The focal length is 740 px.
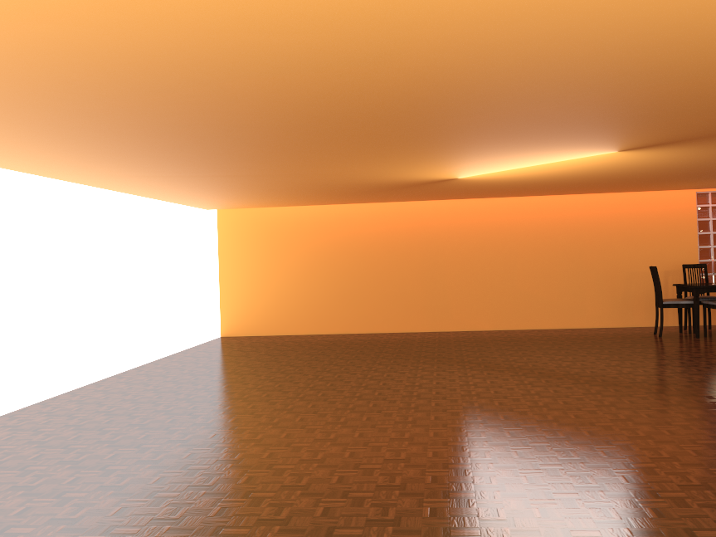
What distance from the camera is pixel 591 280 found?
31.3 feet

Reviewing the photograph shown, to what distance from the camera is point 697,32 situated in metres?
2.46

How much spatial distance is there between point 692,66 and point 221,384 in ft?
14.4

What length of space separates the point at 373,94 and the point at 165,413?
2814 mm

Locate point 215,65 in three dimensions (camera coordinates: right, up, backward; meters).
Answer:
(-0.52, 0.74, -2.69)

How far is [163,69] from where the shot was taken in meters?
2.71

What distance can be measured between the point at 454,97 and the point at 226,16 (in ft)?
4.79

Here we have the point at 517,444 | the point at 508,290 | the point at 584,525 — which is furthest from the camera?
the point at 508,290

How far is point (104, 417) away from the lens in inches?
194

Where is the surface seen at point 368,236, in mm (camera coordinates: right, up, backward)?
(145, 425, -9873)

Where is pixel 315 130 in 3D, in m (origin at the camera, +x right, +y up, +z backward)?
(-0.24, 0.77, -4.09)

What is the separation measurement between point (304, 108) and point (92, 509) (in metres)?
1.98

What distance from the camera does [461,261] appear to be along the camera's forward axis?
32.0ft

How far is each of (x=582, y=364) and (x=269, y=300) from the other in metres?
4.80

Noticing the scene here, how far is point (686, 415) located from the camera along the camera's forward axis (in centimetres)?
437

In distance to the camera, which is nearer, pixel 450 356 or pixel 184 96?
pixel 184 96

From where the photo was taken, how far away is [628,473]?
327 centimetres

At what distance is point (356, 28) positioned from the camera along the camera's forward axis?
7.56ft

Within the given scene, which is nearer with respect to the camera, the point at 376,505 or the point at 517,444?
the point at 376,505

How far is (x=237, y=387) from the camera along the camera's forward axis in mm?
5938

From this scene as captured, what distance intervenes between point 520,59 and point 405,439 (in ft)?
7.15

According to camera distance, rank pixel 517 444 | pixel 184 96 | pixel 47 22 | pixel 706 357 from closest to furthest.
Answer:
pixel 47 22 < pixel 184 96 < pixel 517 444 < pixel 706 357

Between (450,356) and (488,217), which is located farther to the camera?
(488,217)
